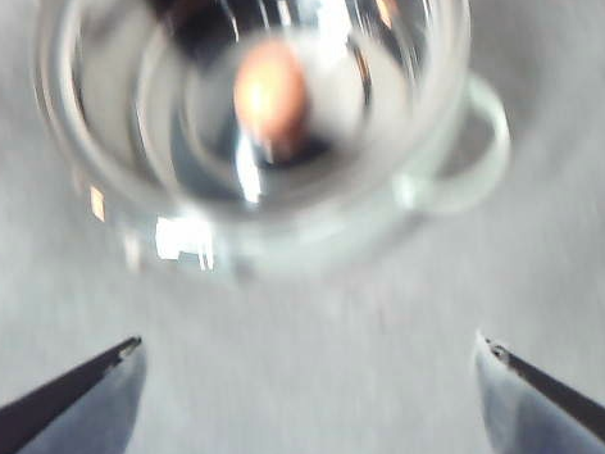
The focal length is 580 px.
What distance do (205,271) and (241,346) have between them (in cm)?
6.1

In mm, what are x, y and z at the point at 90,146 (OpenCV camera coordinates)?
(-117, -44, 325)

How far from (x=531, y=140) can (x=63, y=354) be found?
1.213ft

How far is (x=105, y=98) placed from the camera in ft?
1.189

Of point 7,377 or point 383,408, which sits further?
point 7,377

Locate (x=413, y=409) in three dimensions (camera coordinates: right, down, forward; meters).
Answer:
(0.074, 0.122, 0.382)

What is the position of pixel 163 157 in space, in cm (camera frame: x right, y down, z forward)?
(-9.3, -4.7, 39.0)

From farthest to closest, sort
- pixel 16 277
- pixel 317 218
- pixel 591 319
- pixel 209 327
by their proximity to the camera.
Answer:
pixel 16 277 → pixel 209 327 → pixel 591 319 → pixel 317 218

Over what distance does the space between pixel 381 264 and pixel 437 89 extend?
0.150 meters

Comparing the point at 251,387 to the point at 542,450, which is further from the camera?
the point at 251,387

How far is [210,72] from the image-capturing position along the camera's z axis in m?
0.418

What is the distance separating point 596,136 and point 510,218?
81 mm

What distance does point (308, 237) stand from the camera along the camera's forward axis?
0.286m

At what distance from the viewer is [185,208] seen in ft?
0.985

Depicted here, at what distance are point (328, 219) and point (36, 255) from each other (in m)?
0.272

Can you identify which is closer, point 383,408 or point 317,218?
point 317,218

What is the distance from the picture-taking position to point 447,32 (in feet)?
0.961

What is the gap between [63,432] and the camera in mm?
94

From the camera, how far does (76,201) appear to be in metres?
0.451

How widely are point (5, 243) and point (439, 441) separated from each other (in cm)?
35.2

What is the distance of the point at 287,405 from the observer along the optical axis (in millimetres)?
396

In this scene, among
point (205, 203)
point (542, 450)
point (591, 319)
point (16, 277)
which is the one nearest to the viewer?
point (542, 450)

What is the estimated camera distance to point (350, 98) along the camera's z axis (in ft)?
1.290
